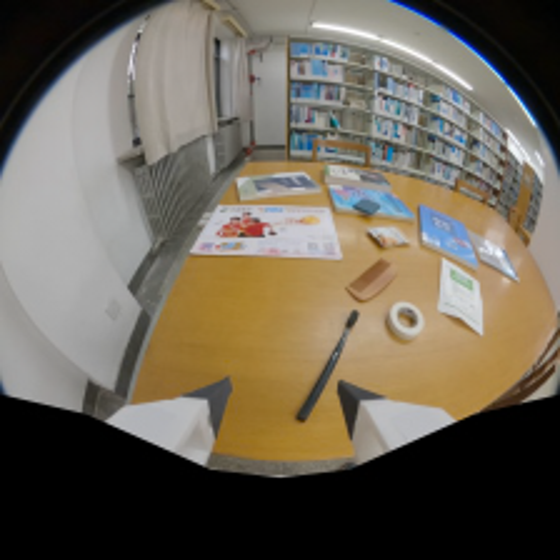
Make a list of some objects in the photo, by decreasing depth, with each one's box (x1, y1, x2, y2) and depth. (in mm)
1. magazine: [325, 165, 392, 192], 729 mm
2. magazine: [238, 172, 322, 202], 685 mm
3. magazine: [328, 185, 415, 220], 607 mm
4. blue book: [420, 205, 478, 270], 506 mm
5. magazine: [190, 205, 342, 260], 501 mm
6. magazine: [368, 228, 410, 248], 474 mm
7. magazine: [438, 258, 482, 335], 347 mm
8. white tape roll: [388, 302, 425, 340], 324 mm
9. black toothbrush: [298, 310, 360, 422], 314 mm

